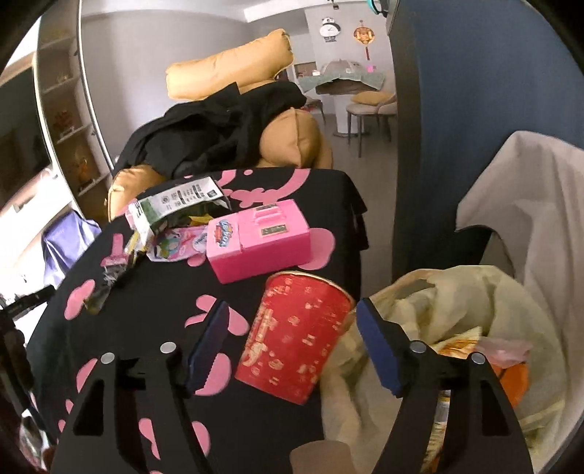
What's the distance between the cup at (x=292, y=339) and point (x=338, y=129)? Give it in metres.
Around 2.859 m

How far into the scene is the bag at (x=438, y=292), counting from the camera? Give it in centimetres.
Around 17.8 cm

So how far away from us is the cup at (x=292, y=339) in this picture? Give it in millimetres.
Around 132 mm

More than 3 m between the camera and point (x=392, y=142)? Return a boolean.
False

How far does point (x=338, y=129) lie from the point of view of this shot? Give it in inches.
Around 98.5 in

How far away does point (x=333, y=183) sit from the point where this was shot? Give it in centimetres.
Around 39.9 cm

